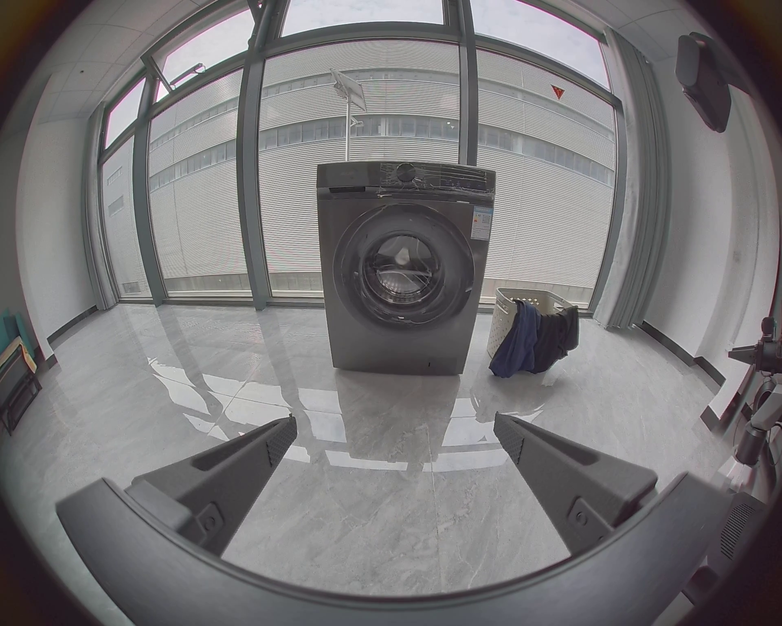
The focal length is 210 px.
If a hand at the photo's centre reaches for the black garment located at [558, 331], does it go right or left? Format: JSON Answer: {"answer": "right"}
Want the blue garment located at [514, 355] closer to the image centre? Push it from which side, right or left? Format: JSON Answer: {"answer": "right"}
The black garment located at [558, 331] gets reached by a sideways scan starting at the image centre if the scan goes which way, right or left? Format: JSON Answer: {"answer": "right"}
